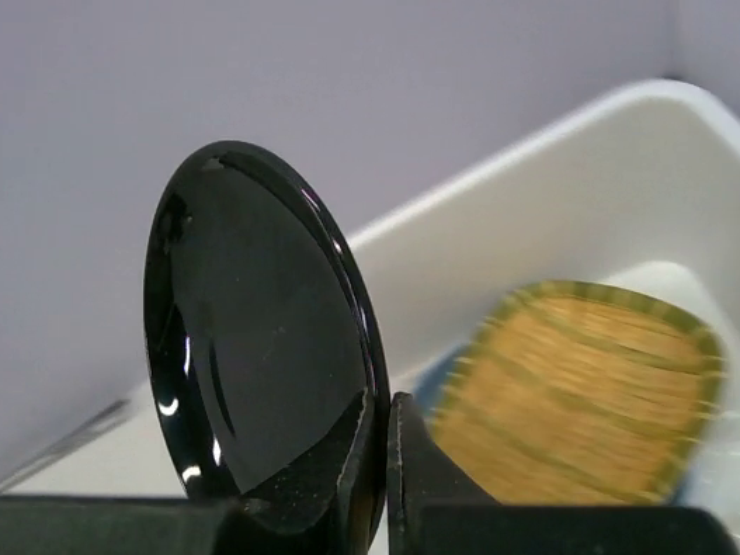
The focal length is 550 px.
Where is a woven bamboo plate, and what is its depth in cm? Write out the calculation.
Location: (580, 396)
Edges: (471, 345), (691, 455)
Apparent size = √((691 - 471)² + (455 - 345)²) = 246 px
Actual size ≈ 16.7 cm
Depth = focal length × actual size / apparent size = 550 × 16.7 / 246 = 37.3 cm
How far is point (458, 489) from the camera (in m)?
0.083
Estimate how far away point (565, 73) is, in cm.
50.9
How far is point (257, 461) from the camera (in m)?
0.206
